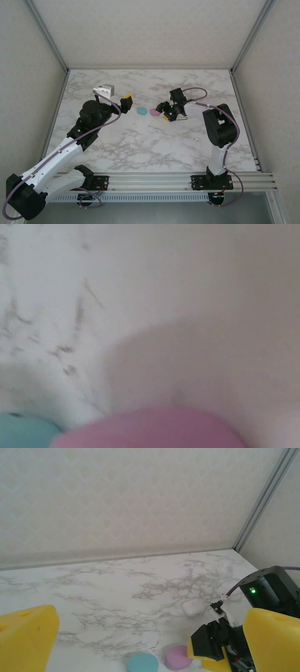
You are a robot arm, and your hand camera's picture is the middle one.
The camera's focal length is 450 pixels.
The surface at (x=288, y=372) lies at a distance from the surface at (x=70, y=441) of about fifty-three millimetres.
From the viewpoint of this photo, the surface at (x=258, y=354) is ninety-two millimetres away.
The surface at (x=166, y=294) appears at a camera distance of one hundred nine millimetres.
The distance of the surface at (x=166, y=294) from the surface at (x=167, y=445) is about thirty-eight millimetres.
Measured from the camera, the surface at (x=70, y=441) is one hundred eight millimetres away.
